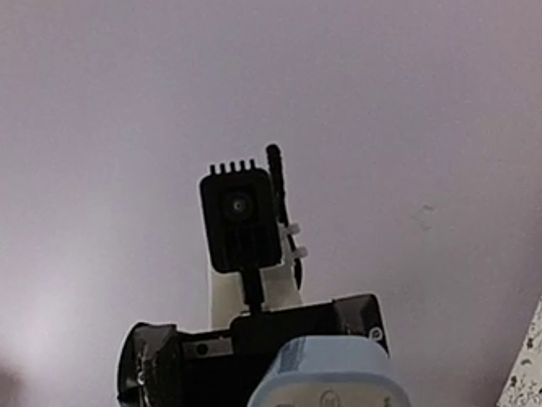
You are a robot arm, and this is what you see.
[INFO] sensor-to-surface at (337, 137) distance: 769 mm
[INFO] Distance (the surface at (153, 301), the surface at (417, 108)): 471 mm
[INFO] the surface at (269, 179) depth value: 276 mm
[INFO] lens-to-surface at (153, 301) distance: 792 mm
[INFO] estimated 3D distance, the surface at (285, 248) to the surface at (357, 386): 196 mm
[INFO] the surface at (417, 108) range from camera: 766 mm
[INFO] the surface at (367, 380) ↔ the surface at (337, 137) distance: 700 mm
